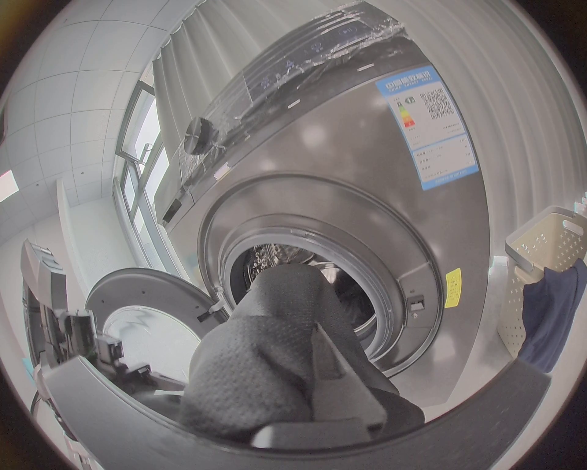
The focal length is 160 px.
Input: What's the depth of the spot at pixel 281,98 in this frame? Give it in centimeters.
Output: 13.6
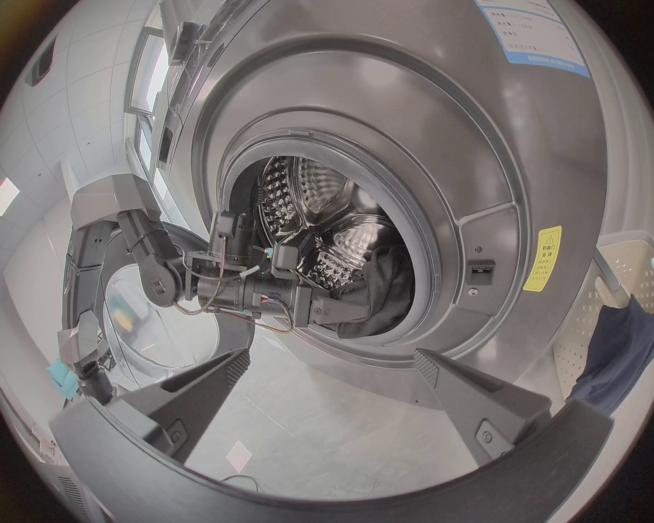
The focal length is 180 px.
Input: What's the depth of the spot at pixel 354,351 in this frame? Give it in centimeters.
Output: 30.8
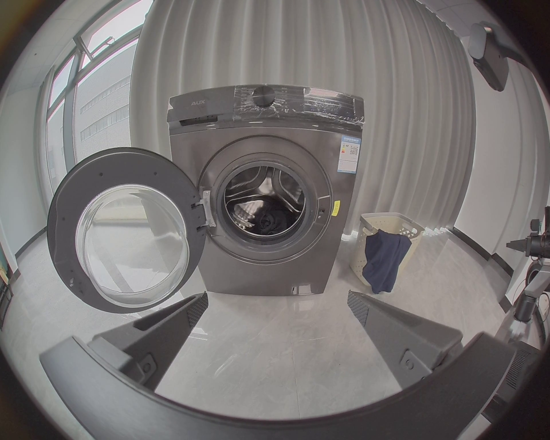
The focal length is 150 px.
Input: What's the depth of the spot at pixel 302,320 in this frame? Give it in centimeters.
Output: 57.7
